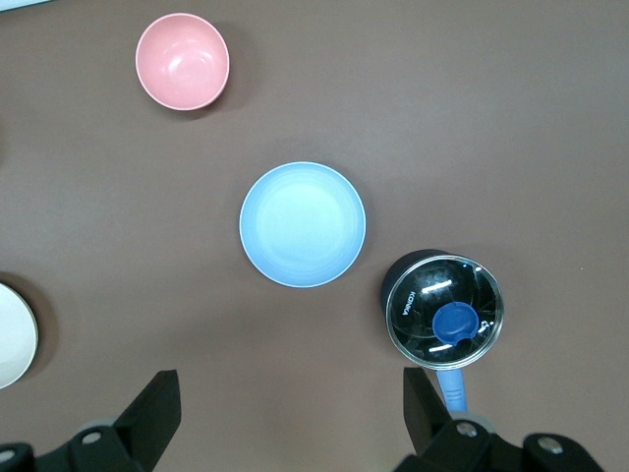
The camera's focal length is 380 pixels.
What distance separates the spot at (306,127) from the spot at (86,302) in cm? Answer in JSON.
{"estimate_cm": 47.1}

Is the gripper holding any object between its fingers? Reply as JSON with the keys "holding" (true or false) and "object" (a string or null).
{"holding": false, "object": null}

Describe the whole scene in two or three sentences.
A camera looks down on a plain grey-brown surface with a pink bowl, a light blue plate and a dark pot that has a glass lid and a blue handle. Part of a round white object shows at the left edge. Two black gripper fingers reach in from the bottom, spread apart.

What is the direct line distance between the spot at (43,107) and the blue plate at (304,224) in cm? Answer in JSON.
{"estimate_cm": 45.9}

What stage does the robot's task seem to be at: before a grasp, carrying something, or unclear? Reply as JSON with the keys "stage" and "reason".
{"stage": "unclear", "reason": "The gripper is open and empty above some kitchenware, so it could be about to pick something up or have just let go."}

